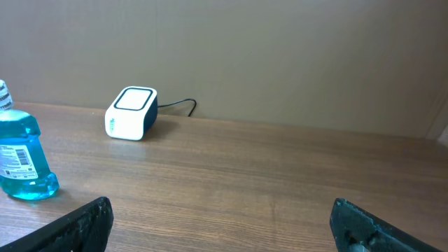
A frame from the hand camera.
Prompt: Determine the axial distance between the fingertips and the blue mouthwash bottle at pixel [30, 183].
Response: 18.4 cm

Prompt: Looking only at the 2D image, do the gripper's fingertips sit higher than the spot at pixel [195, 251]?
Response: yep

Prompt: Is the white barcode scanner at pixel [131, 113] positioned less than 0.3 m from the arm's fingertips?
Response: nope

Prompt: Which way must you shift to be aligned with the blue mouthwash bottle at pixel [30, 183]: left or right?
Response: left

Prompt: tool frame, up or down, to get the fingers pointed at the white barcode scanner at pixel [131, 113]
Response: down

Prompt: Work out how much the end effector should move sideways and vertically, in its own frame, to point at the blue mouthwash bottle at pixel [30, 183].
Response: 27.4 cm left, 13.7 cm down

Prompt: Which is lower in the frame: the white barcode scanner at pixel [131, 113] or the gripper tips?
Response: the gripper tips

